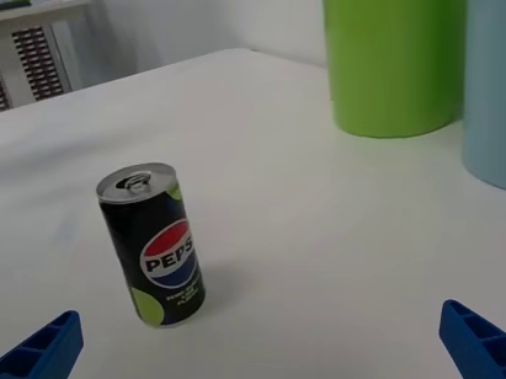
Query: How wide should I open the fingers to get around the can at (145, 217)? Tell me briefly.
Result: About 4.8 cm, judging by the image.
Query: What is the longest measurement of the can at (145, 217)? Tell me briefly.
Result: Maybe 11.1 cm.
